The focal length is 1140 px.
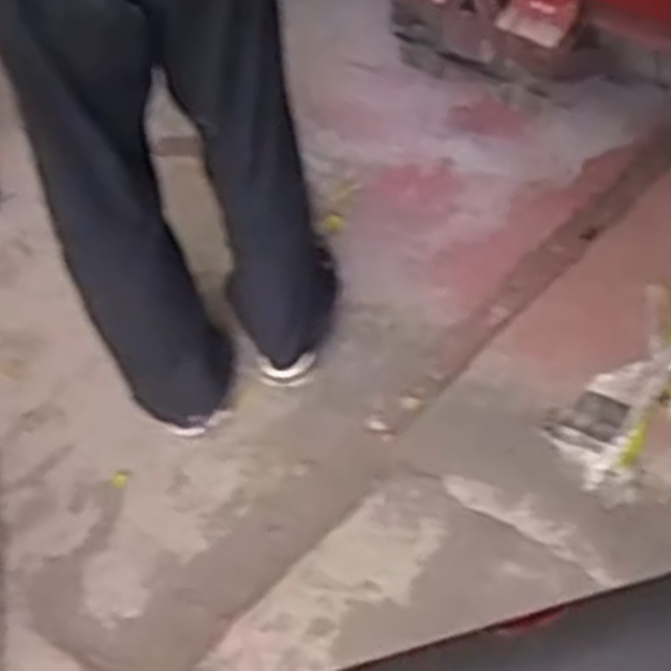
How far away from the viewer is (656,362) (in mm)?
1569

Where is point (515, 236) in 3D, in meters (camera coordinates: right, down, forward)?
(0.285, -0.156, 1.794)

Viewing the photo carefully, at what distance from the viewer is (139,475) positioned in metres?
1.629

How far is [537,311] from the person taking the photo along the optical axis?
5.490 ft

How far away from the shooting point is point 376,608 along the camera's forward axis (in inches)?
58.11

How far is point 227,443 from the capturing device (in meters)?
1.624

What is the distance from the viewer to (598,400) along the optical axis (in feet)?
5.222

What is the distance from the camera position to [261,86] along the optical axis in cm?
140.8

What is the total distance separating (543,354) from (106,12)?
0.790 meters

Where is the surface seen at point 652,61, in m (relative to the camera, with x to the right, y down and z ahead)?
(0.345, -0.298, 1.201)

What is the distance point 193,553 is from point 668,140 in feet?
3.213

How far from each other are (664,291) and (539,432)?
0.296 meters

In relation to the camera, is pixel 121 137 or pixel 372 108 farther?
pixel 372 108

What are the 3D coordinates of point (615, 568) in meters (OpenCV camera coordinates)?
(0.351, 0.290, 1.440)

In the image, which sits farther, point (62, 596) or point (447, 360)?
point (447, 360)

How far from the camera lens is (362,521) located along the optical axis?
1550 mm

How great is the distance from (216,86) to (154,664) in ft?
2.335

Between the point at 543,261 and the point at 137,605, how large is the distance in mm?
750

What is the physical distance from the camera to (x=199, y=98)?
4.530 ft

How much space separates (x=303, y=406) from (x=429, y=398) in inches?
7.31

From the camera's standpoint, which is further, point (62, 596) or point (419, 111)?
point (419, 111)

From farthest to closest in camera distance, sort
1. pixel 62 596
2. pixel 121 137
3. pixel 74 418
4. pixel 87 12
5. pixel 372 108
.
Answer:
pixel 372 108
pixel 74 418
pixel 62 596
pixel 121 137
pixel 87 12

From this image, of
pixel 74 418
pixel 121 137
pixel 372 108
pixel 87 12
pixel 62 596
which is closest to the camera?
pixel 87 12
